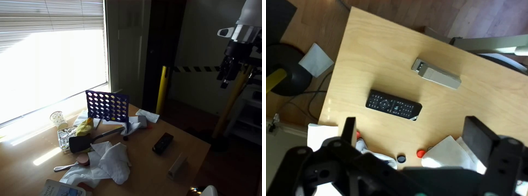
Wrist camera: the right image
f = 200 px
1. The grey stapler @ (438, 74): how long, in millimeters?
about 137mm
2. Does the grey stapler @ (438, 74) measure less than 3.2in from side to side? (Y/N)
Y
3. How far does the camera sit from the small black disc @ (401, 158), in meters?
about 0.679m
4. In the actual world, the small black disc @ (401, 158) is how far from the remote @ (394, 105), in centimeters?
about 21.8cm
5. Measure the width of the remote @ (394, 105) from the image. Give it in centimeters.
about 5.5cm
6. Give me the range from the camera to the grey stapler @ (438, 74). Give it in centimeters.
about 51.2cm
